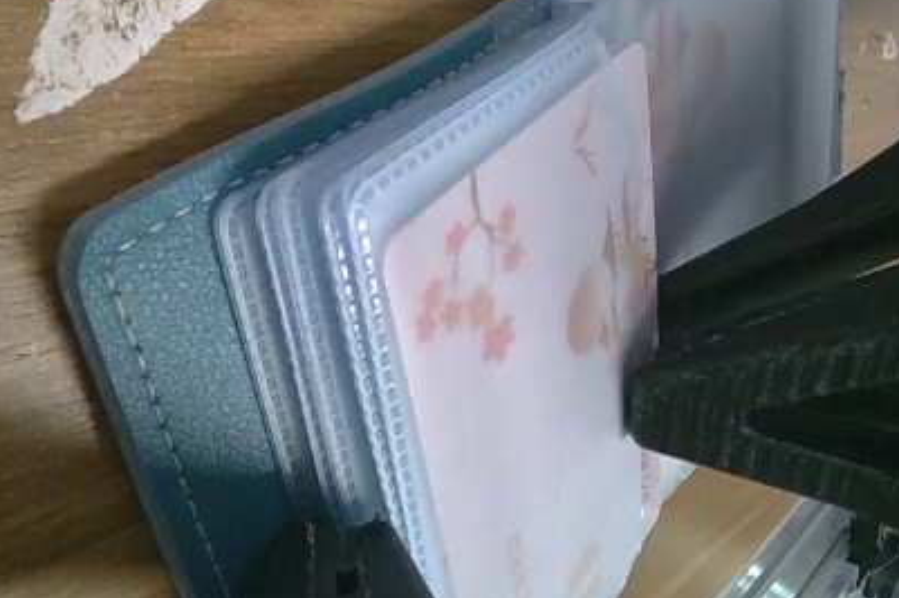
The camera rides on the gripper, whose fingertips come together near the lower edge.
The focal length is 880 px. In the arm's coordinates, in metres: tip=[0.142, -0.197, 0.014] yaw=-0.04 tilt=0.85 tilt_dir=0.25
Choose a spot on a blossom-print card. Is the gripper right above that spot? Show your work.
Blossom-print card: at (507, 307)
Where the gripper would land: (287, 550)
Offset right in the picture ≈ 0.020 m
Offset up in the picture ≈ 0.028 m
Picture right, in the arm's axes = (cos(yaw), sin(yaw)) = (cos(-0.04), sin(-0.04)) = (0.999, -0.040)
Picture up, in the arm's axes = (-sin(yaw), cos(yaw)) = (0.040, 0.999)
Move = offset right * picture right + offset up * picture up = 0.020 * (0.999, -0.040) + 0.028 * (0.040, 0.999) = (0.021, 0.027) m
New position = tip + move = (0.142, -0.197) + (0.021, 0.027) = (0.163, -0.170) m
Length of the move = sqrt(0.021^2 + 0.027^2) = 0.034 m
Lined up (within 0.02 m)? 0.034 >= 0.02, so no
